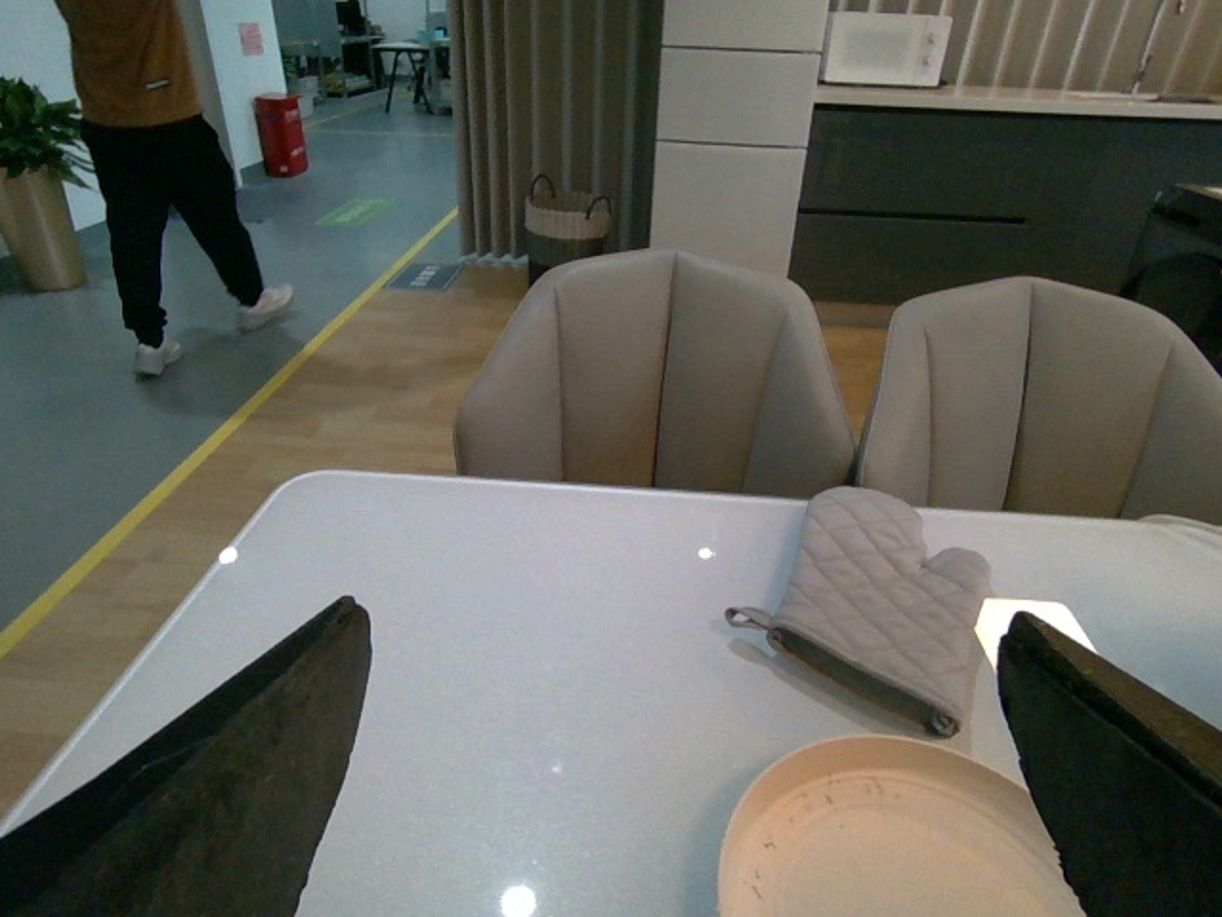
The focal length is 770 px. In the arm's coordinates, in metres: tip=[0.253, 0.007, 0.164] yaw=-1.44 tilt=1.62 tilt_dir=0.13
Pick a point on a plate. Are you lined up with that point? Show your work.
Plate: pixel (860, 841)
Going straight down, the gripper lands: below the image
Error right in the image ≈ 0.147 m
Error up in the image ≈ 0.212 m
Image right, in the arm's axes = (cos(yaw), sin(yaw)) = (cos(-1.44), sin(-1.44)) = (0.130, -0.991)
Image up, in the arm's axes = (-sin(yaw), cos(yaw)) = (0.991, 0.130)
Move = error right × image right + error up × image up = 0.147 × (0.130, -0.991) + 0.212 × (0.991, 0.130) = (0.229, -0.118) m
New position = tip + move = (0.253, 0.007) + (0.229, -0.118) = (0.482, -0.111) m
Distance to move = √(0.229² + (-0.118)²) = 0.258 m
Lined up (within 0.02 m)? 0.258 ≥ 0.02, so no
